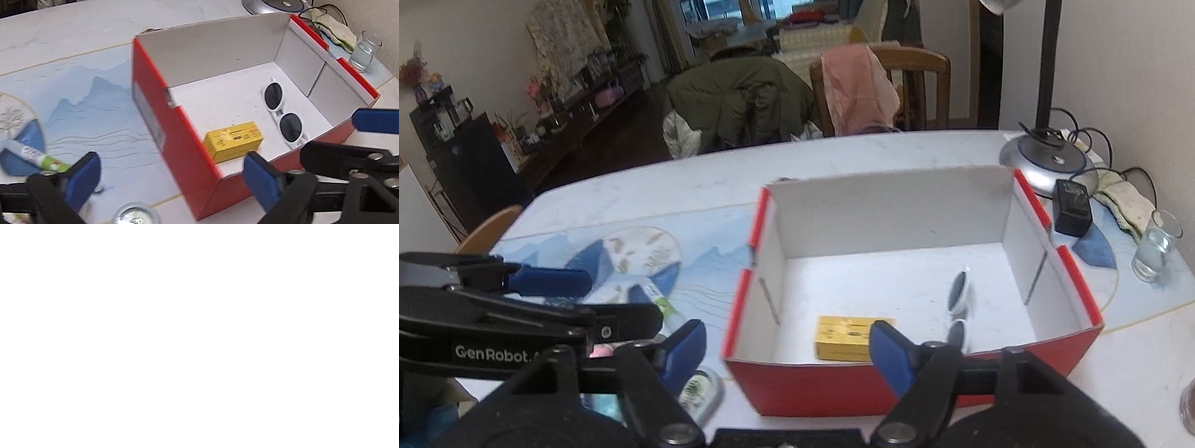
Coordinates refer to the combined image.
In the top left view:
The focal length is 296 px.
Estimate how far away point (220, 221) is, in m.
0.311
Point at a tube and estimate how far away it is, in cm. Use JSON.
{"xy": [34, 156], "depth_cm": 32.4}
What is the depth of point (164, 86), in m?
0.304
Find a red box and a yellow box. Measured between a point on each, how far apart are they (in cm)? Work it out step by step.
Red box: at (176, 138), depth ≈ 30.6 cm
Yellow box: at (233, 141), depth ≈ 35.4 cm
Difference across the image ≈ 7.2 cm
Depth difference = 35.4 − 30.6 = 4.8 cm
Straight-line distance = √(difference across the image² + depth difference²) = √(7.2² + 4.8²) = 8.7 cm
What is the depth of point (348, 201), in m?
0.072
